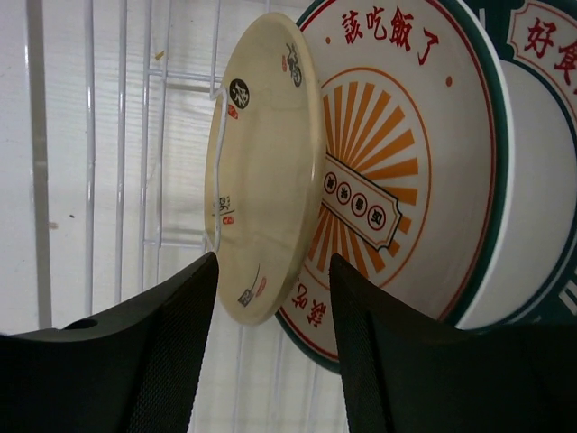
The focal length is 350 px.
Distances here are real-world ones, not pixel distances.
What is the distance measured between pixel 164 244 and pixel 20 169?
0.112 metres

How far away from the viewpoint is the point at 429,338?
0.209ft

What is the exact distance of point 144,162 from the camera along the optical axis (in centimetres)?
25.3

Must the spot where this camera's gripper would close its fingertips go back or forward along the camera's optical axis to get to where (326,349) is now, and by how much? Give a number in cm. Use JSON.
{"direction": "forward", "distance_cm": 2.5}

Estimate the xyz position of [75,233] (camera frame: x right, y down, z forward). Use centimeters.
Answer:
(-15.7, 0.8, 25.7)

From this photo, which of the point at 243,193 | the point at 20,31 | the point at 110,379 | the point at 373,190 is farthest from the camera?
the point at 20,31

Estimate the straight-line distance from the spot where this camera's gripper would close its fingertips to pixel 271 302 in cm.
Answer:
1.8

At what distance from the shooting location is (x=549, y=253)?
0.124 meters

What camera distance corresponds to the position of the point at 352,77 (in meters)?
0.169

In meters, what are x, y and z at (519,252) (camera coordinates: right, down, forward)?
(0.088, 0.011, 0.133)

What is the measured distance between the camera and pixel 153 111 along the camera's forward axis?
24.7 centimetres

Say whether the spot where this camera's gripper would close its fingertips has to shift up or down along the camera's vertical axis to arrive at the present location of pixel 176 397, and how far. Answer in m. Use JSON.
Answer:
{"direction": "down", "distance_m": 0.030}

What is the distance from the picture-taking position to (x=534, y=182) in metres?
0.129

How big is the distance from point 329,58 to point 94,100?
168 mm

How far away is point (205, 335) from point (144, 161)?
0.559ft

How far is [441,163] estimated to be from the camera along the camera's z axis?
12.7cm

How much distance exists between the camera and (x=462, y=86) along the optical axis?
0.113m

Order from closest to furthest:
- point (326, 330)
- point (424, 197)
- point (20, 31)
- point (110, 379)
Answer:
point (110, 379)
point (424, 197)
point (326, 330)
point (20, 31)

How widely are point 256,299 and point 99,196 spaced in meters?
0.160

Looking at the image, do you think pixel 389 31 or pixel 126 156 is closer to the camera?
pixel 389 31

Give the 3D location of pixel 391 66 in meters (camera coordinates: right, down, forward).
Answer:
(0.042, -0.064, 0.145)

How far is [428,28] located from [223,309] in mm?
232

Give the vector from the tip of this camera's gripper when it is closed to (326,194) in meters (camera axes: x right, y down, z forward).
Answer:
(0.027, -0.031, 0.040)

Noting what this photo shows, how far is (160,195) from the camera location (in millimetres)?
258

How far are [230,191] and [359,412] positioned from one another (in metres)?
0.165

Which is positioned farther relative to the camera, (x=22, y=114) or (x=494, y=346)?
(x=22, y=114)

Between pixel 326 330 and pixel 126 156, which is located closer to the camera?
pixel 326 330
